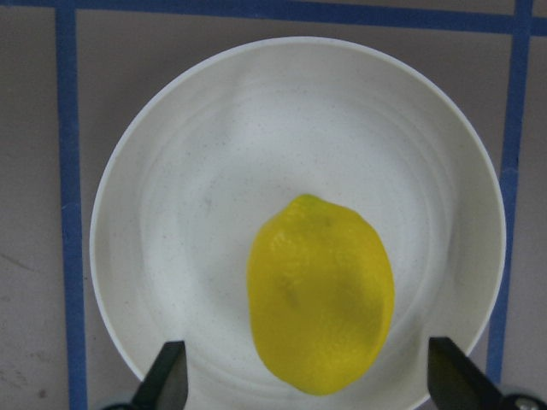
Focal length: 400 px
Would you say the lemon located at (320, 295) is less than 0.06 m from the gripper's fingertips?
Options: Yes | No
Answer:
Yes
